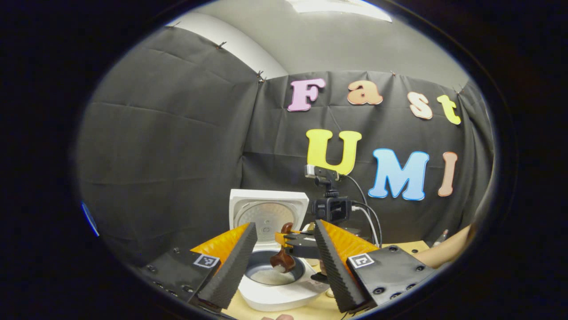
Any idea how far the surface at <294, 184> is from the surface at <377, 72> (metres)?
1.204m
Would you say the surface at <293, 152> or the surface at <400, 176> is farther from the camera?
the surface at <293, 152>
Can you tell how far the surface at <400, 132> is from the camera (metres)?
0.649m
Which one is closer up, the surface at <399, 138> or the surface at <214, 132>?
the surface at <399, 138>
